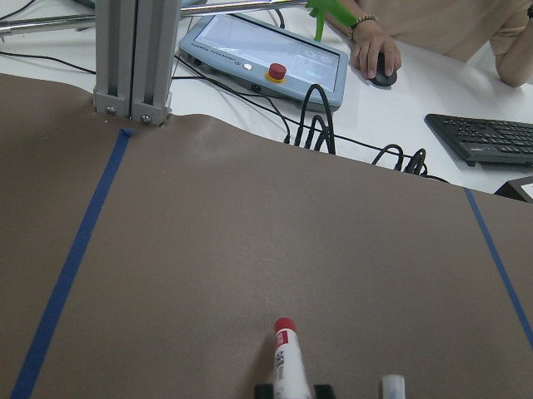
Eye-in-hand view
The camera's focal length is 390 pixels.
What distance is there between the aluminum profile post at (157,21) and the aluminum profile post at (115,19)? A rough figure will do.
3cm
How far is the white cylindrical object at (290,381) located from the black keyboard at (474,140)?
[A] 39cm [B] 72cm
[B] 72cm
